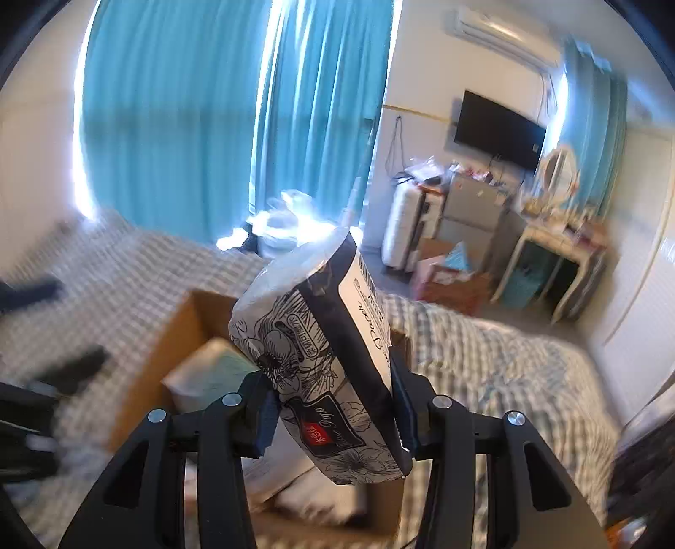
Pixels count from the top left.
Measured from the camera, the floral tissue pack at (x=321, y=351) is 8 cm away.
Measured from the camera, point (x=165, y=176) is 99 cm away.
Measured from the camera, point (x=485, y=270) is 171 cm away.
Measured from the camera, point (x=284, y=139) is 179 cm away.
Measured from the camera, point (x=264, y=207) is 204 cm away.
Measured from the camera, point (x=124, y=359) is 23 cm away.
